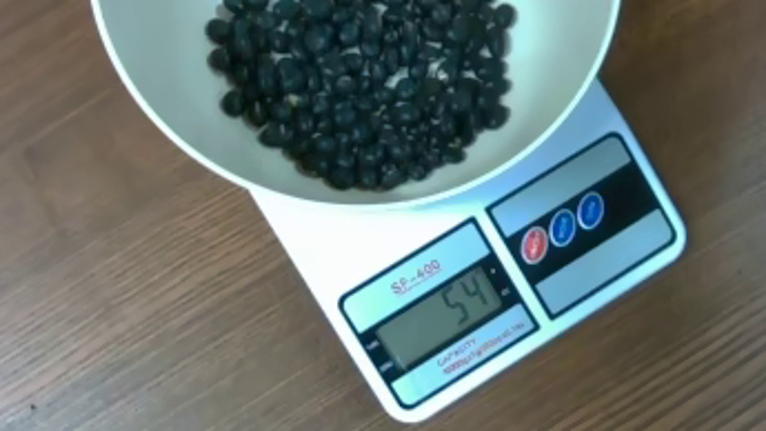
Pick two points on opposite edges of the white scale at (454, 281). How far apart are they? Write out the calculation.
Real span ≈ 15.2 cm
Edges: (327, 316), (630, 131)
Apparent span = sqrt((630 - 327)^2 + (316 - 131)^2) = 355 px
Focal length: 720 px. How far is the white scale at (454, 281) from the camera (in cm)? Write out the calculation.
Distance from the camera = focal length * real span / apparent span = 720 * 15.2 / 355 = 30.8 cm
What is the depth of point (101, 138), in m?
0.319
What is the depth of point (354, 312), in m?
0.298
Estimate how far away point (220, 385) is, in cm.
31.4
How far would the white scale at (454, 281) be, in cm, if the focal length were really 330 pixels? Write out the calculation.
Distance from the camera = focal length * real span / apparent span = 330 * 15.2 / 355 = 14.1 cm
